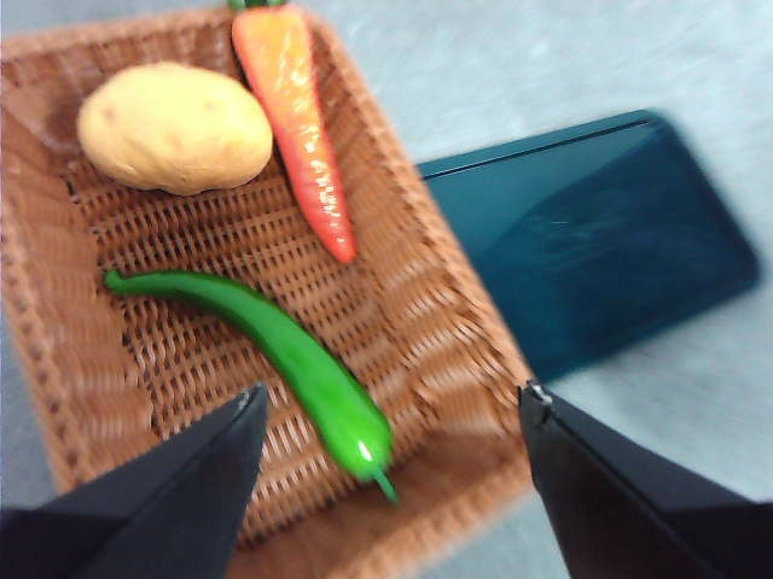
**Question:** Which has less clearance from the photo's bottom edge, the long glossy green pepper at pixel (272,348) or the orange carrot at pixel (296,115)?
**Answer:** The long glossy green pepper

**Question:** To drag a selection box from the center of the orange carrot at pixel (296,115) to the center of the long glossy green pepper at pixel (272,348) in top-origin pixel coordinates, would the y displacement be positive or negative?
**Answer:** Positive

